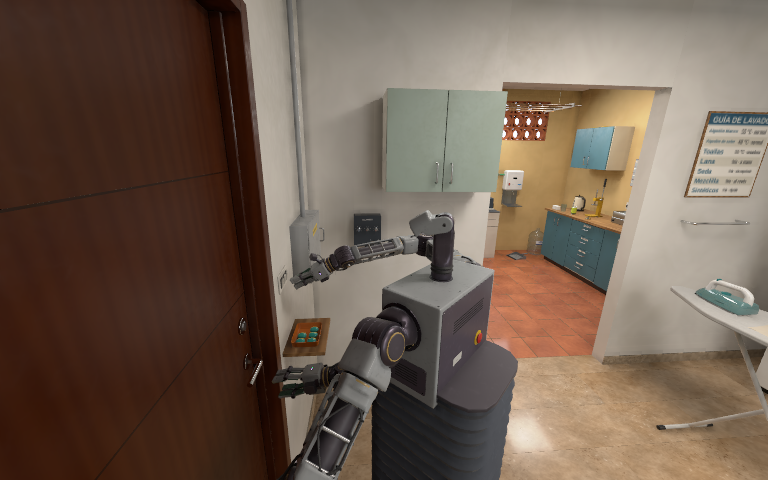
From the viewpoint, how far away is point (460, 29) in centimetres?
180.8

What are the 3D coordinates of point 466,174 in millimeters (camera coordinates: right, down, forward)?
(478, -380, 1775)

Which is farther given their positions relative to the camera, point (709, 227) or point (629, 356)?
point (629, 356)

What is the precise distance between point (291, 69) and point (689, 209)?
2.882 m

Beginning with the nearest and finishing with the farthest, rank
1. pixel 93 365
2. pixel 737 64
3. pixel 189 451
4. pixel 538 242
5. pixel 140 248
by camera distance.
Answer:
pixel 93 365
pixel 140 248
pixel 189 451
pixel 737 64
pixel 538 242

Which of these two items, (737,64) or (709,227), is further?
(709,227)

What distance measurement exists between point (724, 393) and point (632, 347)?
600mm

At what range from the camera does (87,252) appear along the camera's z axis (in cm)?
46.4

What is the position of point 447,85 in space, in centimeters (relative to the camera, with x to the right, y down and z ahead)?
(39.2, -95.3, 189.0)

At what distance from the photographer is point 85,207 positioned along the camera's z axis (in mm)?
461

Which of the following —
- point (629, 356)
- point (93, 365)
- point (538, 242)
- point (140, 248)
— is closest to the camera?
point (93, 365)

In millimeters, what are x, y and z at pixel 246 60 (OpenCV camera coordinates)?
(-404, -527, 899)

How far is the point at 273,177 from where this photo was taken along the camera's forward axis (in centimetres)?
120.2

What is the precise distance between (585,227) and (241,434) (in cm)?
450.0

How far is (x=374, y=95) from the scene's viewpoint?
73.67 inches

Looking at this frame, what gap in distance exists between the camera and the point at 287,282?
1.416 m

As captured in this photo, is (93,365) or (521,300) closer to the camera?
(93,365)

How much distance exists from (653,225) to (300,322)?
2592 mm

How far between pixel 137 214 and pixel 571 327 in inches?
143.61

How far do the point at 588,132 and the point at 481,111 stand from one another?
372.0 cm

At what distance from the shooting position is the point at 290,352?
1.311 meters

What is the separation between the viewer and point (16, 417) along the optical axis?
0.365 meters

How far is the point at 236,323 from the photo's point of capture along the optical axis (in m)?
1.023
